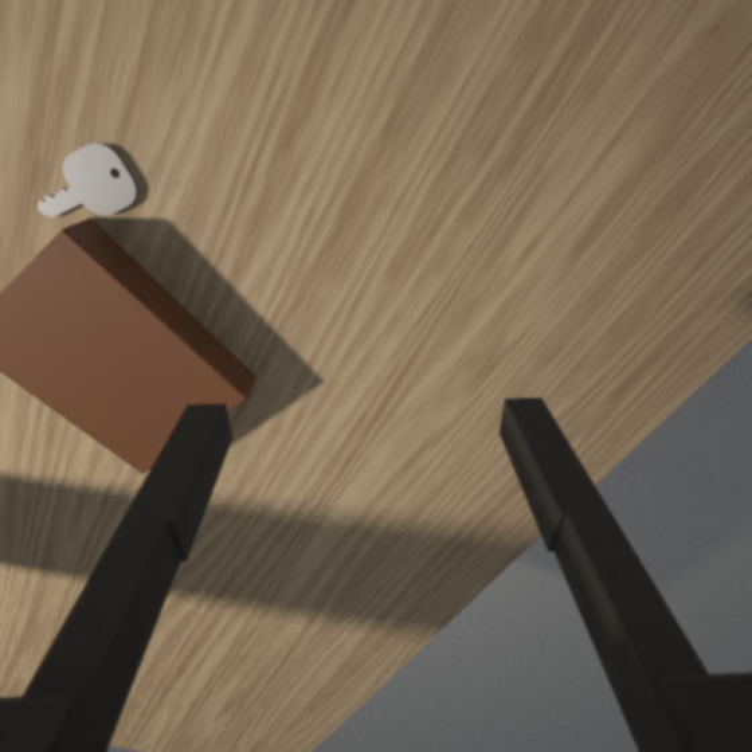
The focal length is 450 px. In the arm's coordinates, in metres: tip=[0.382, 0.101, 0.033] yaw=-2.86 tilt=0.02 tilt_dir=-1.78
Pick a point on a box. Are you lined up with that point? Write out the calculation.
Box: pixel (110, 345)
Where the gripper would land: (361, 274)
Error right in the image ≈ -0.113 m
Error up in the image ≈ -0.024 m
Image right, in the arm's axes = (cos(yaw), sin(yaw)) = (cos(-2.86), sin(-2.86)) = (-0.961, -0.278)
Image up, in the arm's axes = (-sin(yaw), cos(yaw)) = (0.278, -0.961)
Move = error right × image right + error up × image up = -0.113 × (-0.961, -0.278) + (-0.024) × (0.278, -0.961) = (0.102, 0.054) m
New position = tip + move = (0.382, 0.101) + (0.102, 0.054) = (0.484, 0.155) m
Distance to move = √(0.102² + 0.054²) = 0.115 m
Lined up (within 0.02 m)? 0.115 ≥ 0.02, so no
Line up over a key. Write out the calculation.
Key: pixel (93, 183)
Where the gripper would land: (361, 274)
Error right in the image ≈ -0.110 m
Error up in the image ≈ 0.041 m
Image right, in the arm's axes = (cos(yaw), sin(yaw)) = (cos(-2.86), sin(-2.86)) = (-0.961, -0.278)
Image up, in the arm's axes = (-sin(yaw), cos(yaw)) = (0.278, -0.961)
Move = error right × image right + error up × image up = -0.110 × (-0.961, -0.278) + 0.041 × (0.278, -0.961) = (0.117, -0.009) m
New position = tip + move = (0.382, 0.101) + (0.117, -0.009) = (0.499, 0.092) m
Distance to move = √(0.117² + (-0.009)²) = 0.117 m
Lined up already (within 0.02 m)? 0.117 ≥ 0.02, so no
